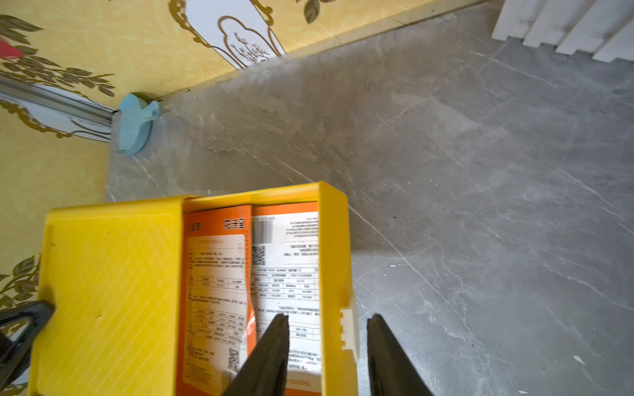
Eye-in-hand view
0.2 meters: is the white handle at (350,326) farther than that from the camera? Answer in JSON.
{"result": false}
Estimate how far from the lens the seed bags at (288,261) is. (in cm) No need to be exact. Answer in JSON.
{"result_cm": 20}
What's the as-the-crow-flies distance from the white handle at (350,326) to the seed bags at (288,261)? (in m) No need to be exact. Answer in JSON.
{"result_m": 0.08}
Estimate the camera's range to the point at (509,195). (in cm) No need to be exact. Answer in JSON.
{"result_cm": 28}
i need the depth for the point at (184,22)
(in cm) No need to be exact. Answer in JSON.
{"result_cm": 37}
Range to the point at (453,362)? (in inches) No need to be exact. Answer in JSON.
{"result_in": 11}
